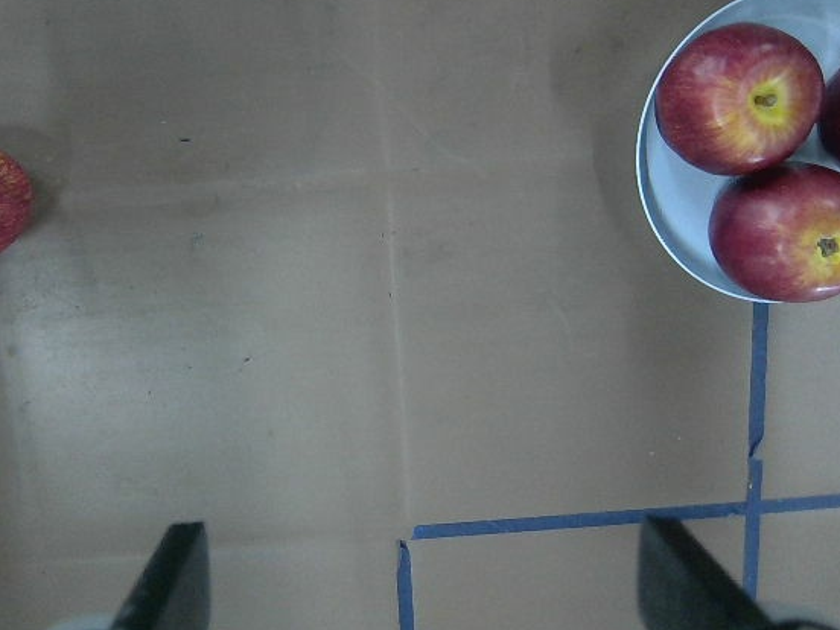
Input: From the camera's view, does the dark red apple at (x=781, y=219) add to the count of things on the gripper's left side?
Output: No
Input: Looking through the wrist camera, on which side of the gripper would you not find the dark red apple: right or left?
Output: Left
